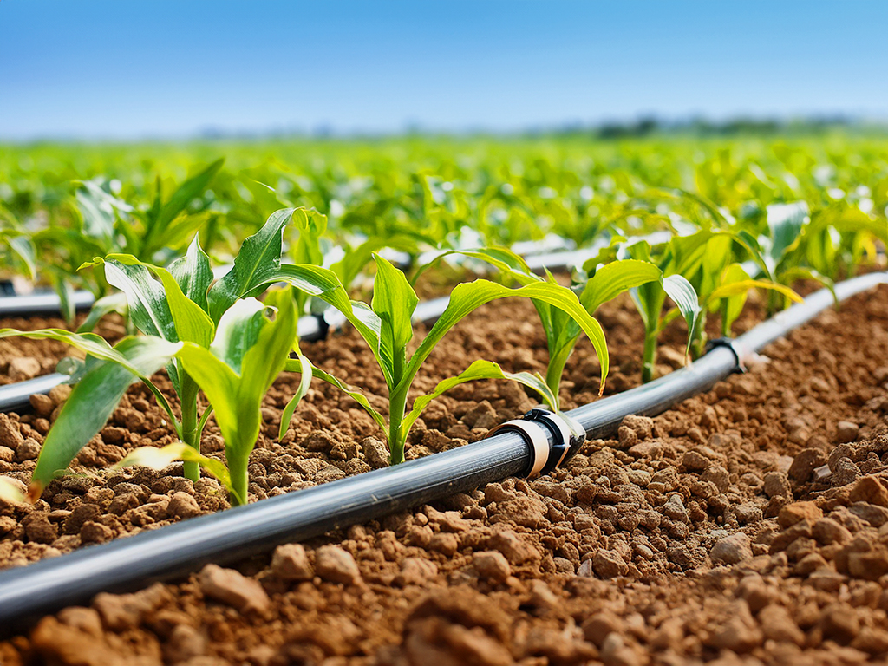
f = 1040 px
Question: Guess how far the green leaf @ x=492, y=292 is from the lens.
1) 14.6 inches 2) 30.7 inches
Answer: 1) 14.6 inches

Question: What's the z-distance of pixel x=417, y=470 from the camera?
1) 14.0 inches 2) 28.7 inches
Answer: 1) 14.0 inches

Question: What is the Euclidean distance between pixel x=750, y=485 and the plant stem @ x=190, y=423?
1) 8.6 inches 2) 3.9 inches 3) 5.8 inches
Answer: 1) 8.6 inches

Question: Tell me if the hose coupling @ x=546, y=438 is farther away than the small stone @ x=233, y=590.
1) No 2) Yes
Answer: 2) Yes

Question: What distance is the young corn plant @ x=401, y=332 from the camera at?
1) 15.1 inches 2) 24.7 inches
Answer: 1) 15.1 inches

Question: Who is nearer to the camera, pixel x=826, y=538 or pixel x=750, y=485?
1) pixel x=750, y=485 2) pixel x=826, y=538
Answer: 2) pixel x=826, y=538

